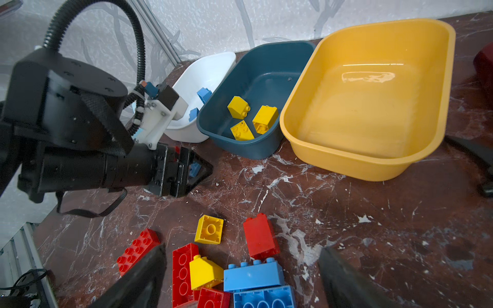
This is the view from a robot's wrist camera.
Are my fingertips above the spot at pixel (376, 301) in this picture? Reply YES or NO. YES.
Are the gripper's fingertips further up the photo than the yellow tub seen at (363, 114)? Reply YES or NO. NO.
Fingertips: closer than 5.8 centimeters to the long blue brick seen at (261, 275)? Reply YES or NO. NO
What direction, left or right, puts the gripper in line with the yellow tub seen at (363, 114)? Looks like right.
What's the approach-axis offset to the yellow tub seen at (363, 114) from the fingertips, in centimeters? The yellow tub seen at (363, 114) is 20.6 centimeters ahead.
